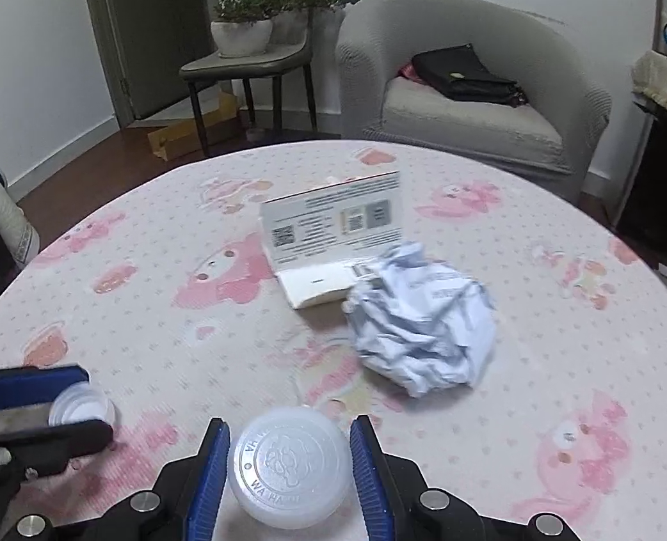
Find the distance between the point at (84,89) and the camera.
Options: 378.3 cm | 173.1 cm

173.1 cm

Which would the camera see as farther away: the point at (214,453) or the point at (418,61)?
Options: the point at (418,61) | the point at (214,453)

the point at (418,61)

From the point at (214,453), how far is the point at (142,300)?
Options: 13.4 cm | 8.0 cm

13.4 cm

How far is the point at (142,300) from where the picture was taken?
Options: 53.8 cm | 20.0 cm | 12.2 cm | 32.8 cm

20.0 cm

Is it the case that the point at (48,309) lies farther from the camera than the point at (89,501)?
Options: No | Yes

Yes

